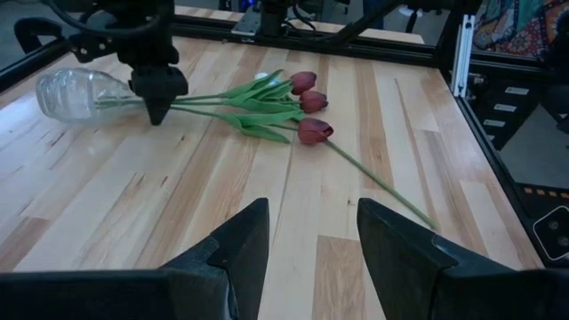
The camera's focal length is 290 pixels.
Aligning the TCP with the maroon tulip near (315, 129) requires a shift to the right.
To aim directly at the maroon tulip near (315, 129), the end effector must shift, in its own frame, down.
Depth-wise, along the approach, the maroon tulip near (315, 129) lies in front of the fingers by 0.284 metres.
